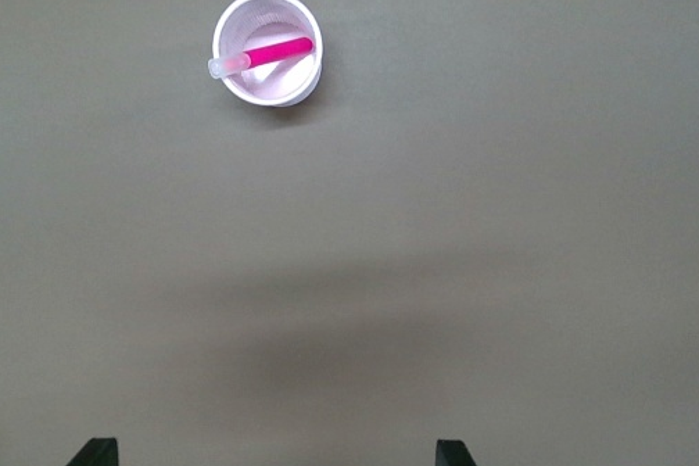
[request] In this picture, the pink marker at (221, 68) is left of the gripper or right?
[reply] Left
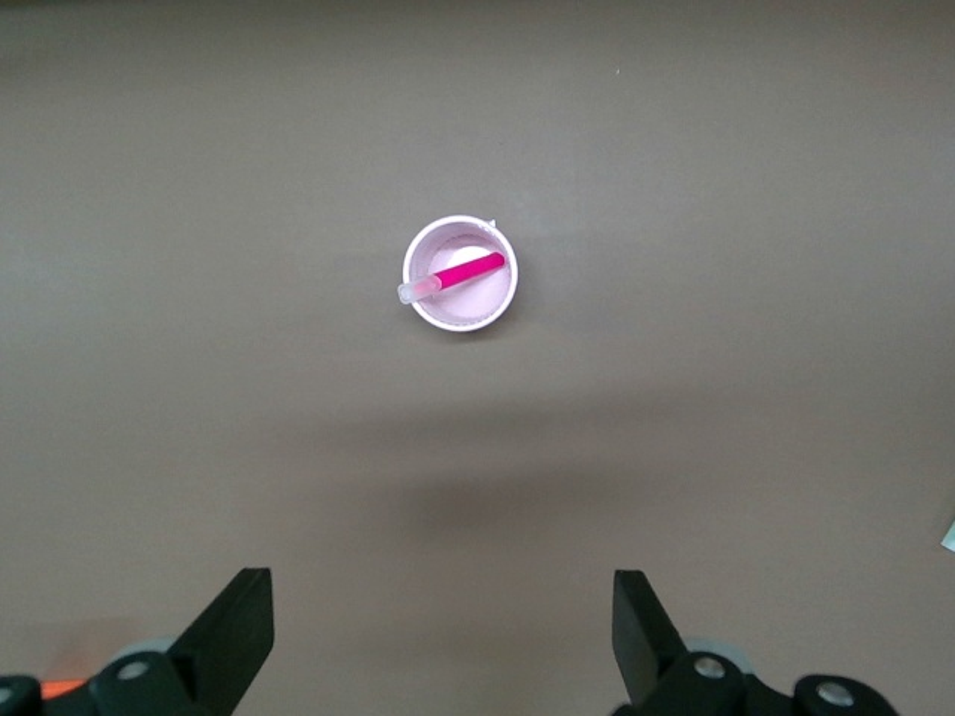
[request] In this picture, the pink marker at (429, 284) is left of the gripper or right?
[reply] Left
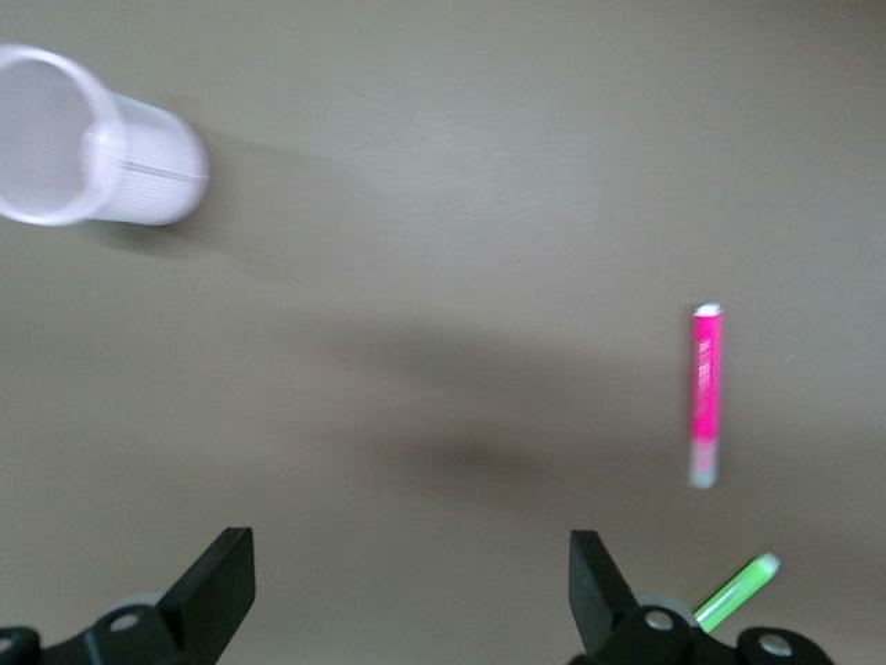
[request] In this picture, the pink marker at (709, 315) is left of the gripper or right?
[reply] Right
